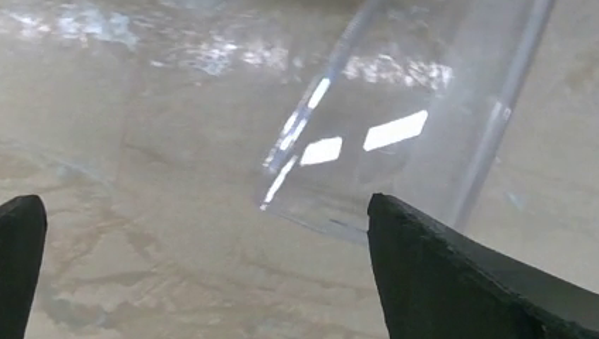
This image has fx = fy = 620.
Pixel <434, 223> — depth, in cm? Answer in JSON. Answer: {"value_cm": 12.5}
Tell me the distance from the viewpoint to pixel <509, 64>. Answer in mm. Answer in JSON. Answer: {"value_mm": 217}
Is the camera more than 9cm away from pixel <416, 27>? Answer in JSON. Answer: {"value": true}
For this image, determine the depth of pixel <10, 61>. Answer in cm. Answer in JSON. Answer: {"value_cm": 21.8}
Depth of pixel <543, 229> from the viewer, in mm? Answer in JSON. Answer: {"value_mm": 252}
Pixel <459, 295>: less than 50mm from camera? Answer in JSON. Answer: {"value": false}
